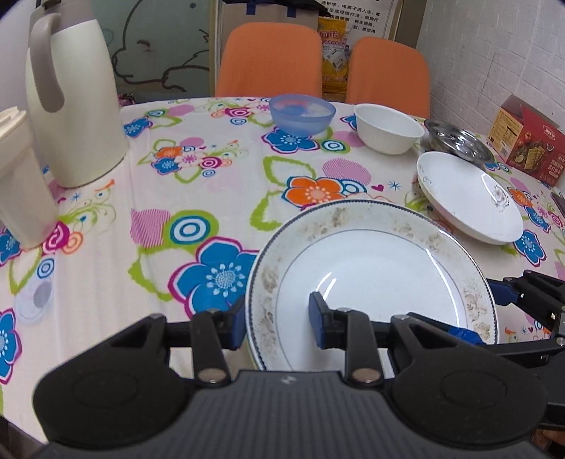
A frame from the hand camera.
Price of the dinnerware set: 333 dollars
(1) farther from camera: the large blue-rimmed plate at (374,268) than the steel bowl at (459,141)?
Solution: No
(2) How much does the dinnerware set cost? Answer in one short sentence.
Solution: The dinnerware set costs 333 dollars.
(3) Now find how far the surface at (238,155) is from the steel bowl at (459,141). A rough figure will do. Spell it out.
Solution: Forty centimetres
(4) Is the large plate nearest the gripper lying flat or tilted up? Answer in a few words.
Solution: Tilted up
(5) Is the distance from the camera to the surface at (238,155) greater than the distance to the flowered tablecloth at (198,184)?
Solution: Yes
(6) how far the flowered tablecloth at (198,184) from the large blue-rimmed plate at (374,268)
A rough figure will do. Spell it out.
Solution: Twenty-one centimetres
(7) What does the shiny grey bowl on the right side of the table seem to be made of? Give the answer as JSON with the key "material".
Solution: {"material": "metal"}
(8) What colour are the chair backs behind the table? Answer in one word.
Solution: Orange
